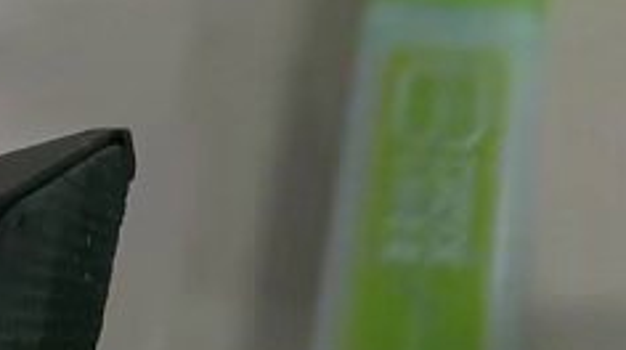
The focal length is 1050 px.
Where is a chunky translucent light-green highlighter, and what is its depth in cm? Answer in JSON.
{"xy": [431, 210], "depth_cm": 11.5}
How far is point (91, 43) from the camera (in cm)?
15.0
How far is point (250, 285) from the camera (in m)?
0.132
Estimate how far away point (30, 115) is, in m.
0.146
